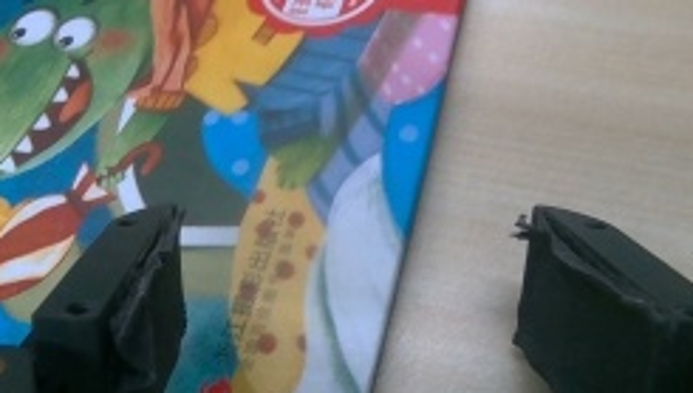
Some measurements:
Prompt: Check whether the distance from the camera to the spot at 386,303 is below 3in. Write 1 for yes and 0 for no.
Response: 0

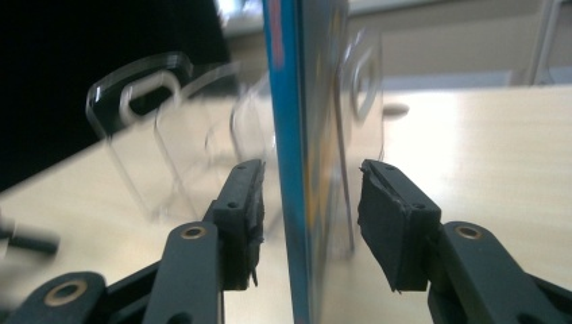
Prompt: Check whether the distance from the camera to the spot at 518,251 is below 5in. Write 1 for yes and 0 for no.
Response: 0

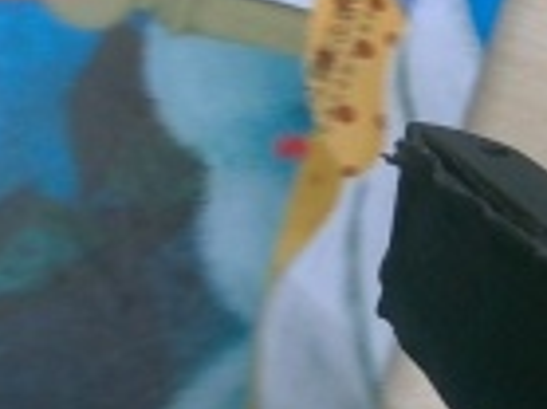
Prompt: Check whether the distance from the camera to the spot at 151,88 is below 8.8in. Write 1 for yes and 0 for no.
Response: 1

